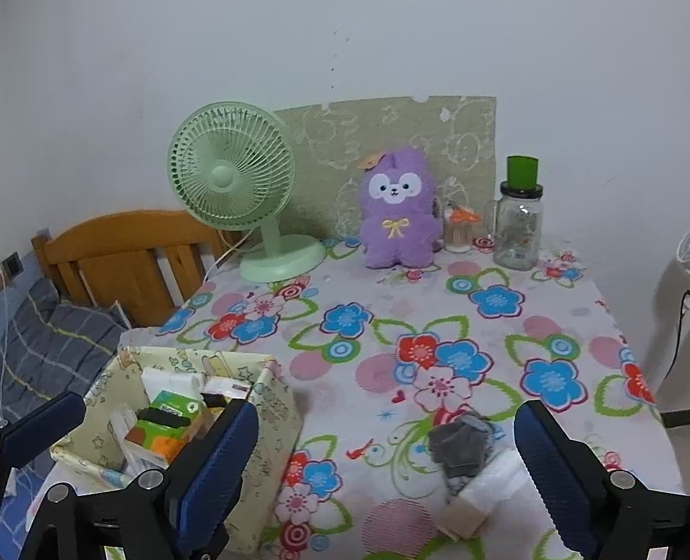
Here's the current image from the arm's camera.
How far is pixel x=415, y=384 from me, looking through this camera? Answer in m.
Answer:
About 0.380 metres.
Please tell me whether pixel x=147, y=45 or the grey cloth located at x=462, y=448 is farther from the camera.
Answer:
Pixel x=147, y=45 is further.
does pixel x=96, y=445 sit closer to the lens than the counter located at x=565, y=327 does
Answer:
yes
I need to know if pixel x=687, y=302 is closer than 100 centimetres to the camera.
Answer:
yes
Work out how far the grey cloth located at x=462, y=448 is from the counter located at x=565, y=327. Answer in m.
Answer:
About 0.262 metres apart.
